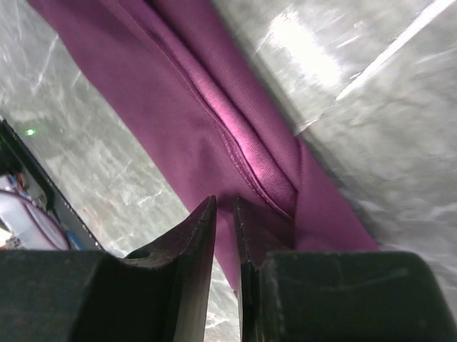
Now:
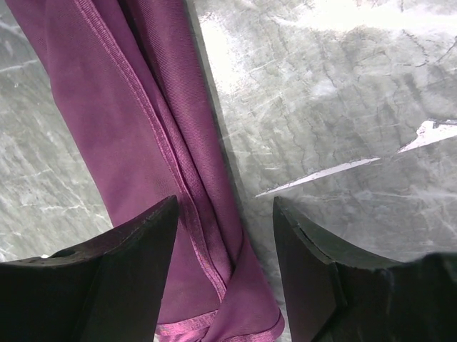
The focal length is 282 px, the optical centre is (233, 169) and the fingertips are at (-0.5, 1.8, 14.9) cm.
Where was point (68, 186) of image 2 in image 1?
[148, 171]
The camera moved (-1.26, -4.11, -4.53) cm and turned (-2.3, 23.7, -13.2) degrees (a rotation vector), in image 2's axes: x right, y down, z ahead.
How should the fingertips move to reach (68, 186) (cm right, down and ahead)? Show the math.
Match in image 1: (148, 171)
Lens distortion: small
Corrected for the turn = (148, 171) rotated by (2.3, -23.7, 13.2) degrees = (-3, 118)
Parallax in x = -3 − 68 = -71 px
Pixels from centre = -3 − 233 = -236 px
Depth = (focal length × move right − pixels from centre × move ahead) ÷ parallax = (282 × (-1.26) − (-236) × (-4.53)) ÷ (-71) = (-355.32 − 1069.08) ÷ (-71) = -1424.4 ÷ (-71) = 20.1 cm
Right of the camera ≈ -12.0 cm
Down from the camera ≈ 1.2 cm
Offset = (right, down, depth) − fingertips = (-12.0, 1.2, 20.1) − (-0.5, 1.8, 14.9) = (-11.5, -0.6, 5.2) cm
Between the fingers? no
